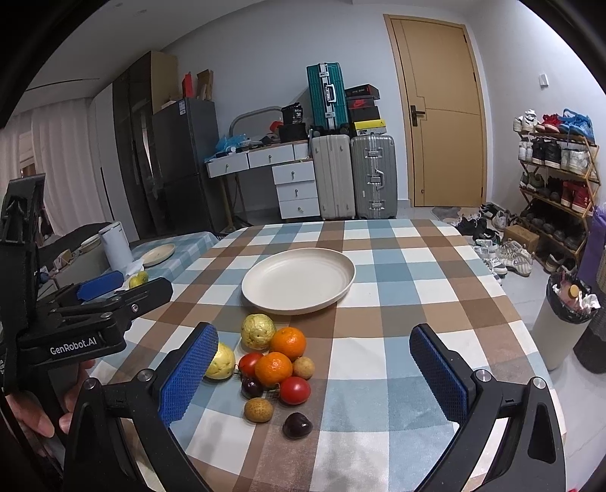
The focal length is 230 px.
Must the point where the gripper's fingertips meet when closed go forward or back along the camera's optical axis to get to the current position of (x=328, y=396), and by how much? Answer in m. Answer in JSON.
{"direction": "forward", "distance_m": 0.093}

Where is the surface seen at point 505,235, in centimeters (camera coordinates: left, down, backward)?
(-135.9, -19.0, -122.9)

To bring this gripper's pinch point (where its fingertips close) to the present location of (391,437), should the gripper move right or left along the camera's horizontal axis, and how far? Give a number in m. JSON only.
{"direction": "right", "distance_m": 0.073}

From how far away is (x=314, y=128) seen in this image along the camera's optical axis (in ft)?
5.764

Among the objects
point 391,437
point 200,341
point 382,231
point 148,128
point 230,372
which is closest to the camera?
point 200,341

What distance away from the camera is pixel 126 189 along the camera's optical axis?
7.588 feet

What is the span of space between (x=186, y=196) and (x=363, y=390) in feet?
8.232

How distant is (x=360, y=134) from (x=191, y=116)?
1.642m

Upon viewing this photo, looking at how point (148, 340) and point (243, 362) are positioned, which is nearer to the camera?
point (243, 362)

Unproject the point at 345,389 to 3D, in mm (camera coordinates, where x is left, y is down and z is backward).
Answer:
(-34, 140, -227)

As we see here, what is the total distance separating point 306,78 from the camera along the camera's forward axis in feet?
6.170

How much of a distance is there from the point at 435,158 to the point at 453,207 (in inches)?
24.49

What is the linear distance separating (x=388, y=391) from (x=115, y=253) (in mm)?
1288

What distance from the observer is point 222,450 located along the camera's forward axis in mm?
164

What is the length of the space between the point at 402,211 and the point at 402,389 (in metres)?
2.348

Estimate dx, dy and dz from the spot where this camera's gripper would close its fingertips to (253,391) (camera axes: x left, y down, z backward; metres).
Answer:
(0.067, 0.103, -0.089)

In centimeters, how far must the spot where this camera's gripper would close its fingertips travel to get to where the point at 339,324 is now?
20.4

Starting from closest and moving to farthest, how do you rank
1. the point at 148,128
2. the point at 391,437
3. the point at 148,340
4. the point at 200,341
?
the point at 200,341 → the point at 391,437 → the point at 148,340 → the point at 148,128

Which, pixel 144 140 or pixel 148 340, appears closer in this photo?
pixel 148 340

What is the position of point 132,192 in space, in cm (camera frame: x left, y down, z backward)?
(245.3, -93.5, -232.4)

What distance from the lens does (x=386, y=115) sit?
198.8 centimetres

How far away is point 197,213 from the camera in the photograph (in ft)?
7.219

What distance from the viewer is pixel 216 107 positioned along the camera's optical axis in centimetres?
210.7

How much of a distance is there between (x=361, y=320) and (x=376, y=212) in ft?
5.723

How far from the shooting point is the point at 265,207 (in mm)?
2585

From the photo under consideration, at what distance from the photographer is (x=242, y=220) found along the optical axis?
98.74 inches

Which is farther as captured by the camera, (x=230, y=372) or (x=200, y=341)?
(x=230, y=372)
